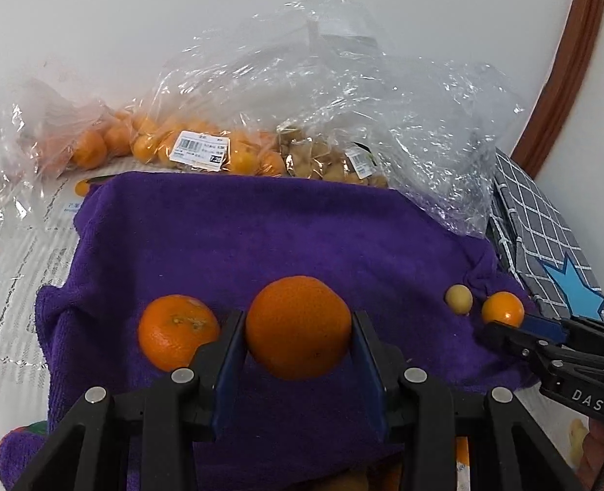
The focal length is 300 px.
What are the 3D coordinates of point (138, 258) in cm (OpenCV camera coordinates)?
(-11.0, 0.9, 18.1)

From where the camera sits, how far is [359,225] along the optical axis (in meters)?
0.27

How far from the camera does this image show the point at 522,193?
0.36 metres

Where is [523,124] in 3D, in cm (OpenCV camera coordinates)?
(48.5, -26.2, 48.0)

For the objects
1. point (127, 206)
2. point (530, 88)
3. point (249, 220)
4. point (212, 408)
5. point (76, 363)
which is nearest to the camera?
point (212, 408)

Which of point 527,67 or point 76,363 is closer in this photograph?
point 76,363

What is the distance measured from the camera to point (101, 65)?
25.9 cm

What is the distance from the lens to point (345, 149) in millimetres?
309

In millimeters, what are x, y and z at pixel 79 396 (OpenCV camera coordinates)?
(-93, 64, 88)

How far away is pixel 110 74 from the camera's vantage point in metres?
0.27

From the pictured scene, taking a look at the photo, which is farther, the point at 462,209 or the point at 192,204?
the point at 462,209

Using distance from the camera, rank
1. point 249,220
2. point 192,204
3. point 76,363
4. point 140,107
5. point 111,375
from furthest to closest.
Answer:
point 140,107, point 249,220, point 192,204, point 111,375, point 76,363

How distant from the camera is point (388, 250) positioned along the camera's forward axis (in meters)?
0.26

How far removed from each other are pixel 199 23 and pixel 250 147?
0.18 meters

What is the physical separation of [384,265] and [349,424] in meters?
0.14

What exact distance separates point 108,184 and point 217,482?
20.1cm

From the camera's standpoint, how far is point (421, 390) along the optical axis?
0.07m

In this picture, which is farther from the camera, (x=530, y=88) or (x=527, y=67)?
(x=530, y=88)

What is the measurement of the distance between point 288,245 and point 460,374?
16.1 centimetres

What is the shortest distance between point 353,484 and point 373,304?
128mm

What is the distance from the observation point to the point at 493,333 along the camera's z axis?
0.17 meters

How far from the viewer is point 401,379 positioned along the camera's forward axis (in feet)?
0.24

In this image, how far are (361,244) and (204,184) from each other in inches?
5.50
